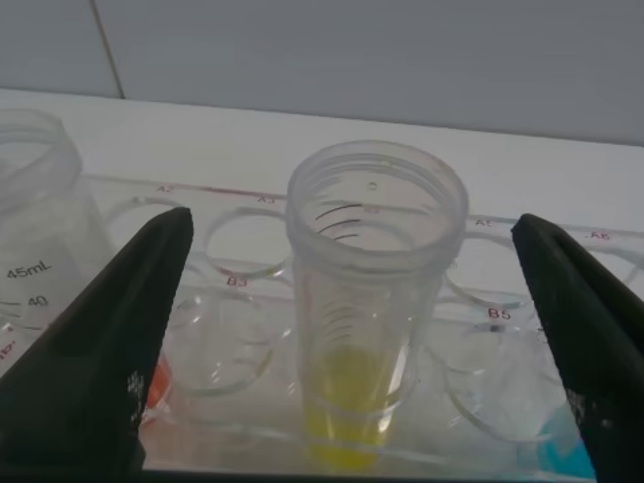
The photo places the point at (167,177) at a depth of 271 mm.
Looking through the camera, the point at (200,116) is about 315 mm away.
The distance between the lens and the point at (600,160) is 291 mm.
